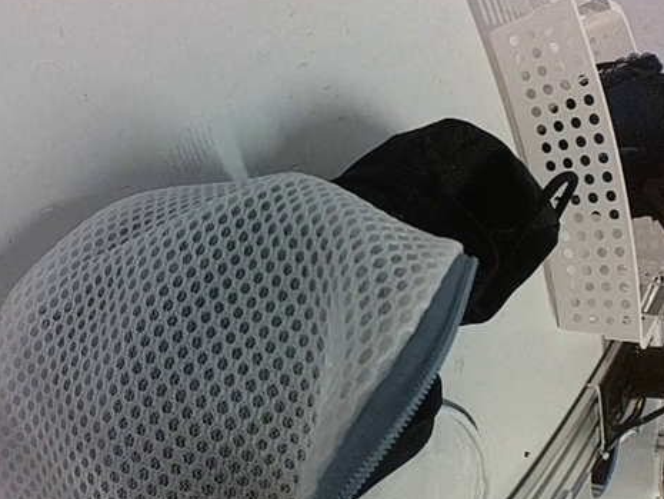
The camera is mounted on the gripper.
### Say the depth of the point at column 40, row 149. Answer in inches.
Roughly 6.1 in

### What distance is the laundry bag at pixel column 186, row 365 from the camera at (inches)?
Roughly 4.3 in

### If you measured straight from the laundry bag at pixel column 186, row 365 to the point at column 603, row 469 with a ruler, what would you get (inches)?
Roughly 21.4 in

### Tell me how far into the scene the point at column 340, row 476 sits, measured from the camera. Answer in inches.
Roughly 3.0 in

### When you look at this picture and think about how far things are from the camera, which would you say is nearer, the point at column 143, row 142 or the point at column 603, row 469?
The point at column 143, row 142

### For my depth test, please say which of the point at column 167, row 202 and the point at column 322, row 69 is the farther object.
The point at column 322, row 69

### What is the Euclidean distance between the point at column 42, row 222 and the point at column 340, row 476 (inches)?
Roughly 5.5 in

